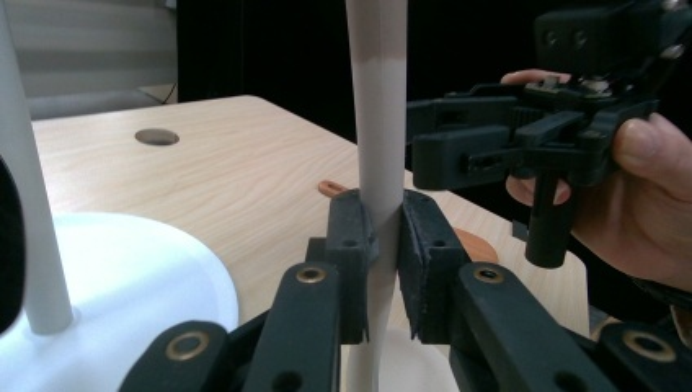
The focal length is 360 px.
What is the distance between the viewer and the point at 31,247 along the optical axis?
0.547 ft

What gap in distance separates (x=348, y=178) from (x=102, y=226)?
28.3cm

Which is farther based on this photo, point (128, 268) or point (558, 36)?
point (128, 268)

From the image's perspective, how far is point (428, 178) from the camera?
15.1 cm

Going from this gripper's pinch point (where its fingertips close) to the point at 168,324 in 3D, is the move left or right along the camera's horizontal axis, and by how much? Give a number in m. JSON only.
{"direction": "left", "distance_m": 0.122}

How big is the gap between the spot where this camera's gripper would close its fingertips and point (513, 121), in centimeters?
13.4

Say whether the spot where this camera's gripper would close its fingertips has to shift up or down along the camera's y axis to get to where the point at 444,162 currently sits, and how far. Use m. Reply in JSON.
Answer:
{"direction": "up", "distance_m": 0.021}

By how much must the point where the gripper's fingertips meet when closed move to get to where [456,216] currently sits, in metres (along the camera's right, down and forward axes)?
(0.134, 0.019, 0.352)

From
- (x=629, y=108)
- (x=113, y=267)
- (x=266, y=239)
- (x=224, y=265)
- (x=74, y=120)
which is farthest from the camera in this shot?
(x=74, y=120)

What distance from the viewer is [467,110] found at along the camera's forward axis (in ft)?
0.673

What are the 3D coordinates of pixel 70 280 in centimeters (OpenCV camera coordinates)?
(-18.0, 5.5, 22.9)

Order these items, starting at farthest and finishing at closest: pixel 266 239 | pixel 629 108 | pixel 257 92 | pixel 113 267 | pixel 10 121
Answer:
1. pixel 257 92
2. pixel 266 239
3. pixel 113 267
4. pixel 629 108
5. pixel 10 121

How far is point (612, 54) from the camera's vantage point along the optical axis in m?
0.172

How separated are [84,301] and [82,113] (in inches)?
63.72

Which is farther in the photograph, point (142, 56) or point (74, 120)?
point (142, 56)

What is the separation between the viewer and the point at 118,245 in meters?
0.263

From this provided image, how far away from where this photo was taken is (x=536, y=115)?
0.639ft

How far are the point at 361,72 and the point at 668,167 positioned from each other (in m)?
0.175

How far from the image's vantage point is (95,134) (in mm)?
405

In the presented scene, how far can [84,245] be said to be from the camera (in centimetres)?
25.5

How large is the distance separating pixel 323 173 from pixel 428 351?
26.5 centimetres

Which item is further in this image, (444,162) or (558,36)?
(558,36)

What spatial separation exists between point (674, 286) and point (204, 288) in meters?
0.308

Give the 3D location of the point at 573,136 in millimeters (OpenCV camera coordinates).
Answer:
(106, -28, 164)

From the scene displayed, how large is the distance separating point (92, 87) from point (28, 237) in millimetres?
1559

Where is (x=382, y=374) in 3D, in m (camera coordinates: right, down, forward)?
(0.025, 0.124, 0.245)

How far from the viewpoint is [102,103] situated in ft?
5.020
